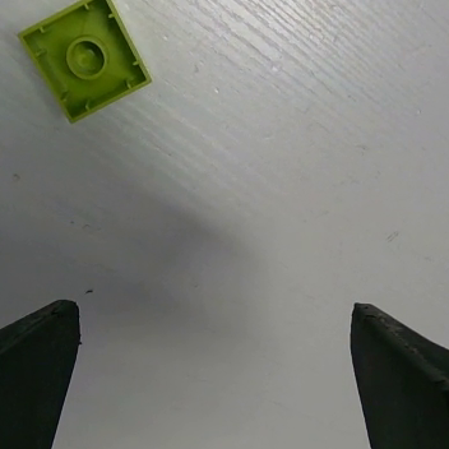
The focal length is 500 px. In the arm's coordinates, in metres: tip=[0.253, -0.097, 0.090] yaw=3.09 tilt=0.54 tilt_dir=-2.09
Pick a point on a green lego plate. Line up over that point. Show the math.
Green lego plate: at (84, 55)
Going straight down, the gripper lands at: (172, 227)
Error right in the image ≈ -0.029 m
Error up in the image ≈ 0.071 m
Image right, in the arm's axes = (cos(yaw), sin(yaw)) = (cos(3.09), sin(3.09)) = (-0.999, 0.052)
Image up, in the arm's axes = (-sin(yaw), cos(yaw)) = (-0.052, -0.999)
Move = error right × image right + error up × image up = -0.029 × (-0.999, 0.052) + 0.071 × (-0.052, -0.999) = (0.025, -0.072) m
Target = tip + move = (0.253, -0.097) + (0.025, -0.072) = (0.278, -0.169) m
Length of the move = √(0.025² + (-0.072)²) = 0.076 m
Lined up to begin with (within 0.02 m)? 0.076 ≥ 0.02, so no
